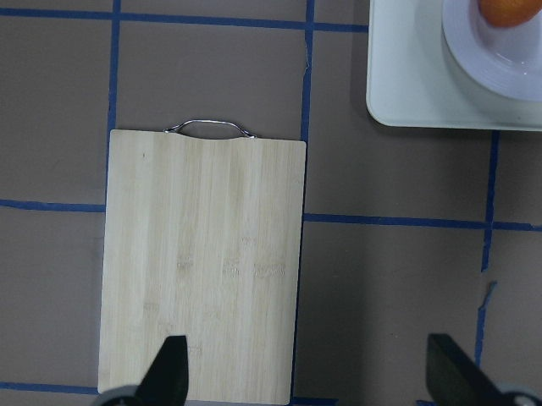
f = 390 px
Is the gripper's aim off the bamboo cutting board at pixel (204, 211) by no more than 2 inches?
Nope
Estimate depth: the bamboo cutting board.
Somewhere near 19.3 inches.
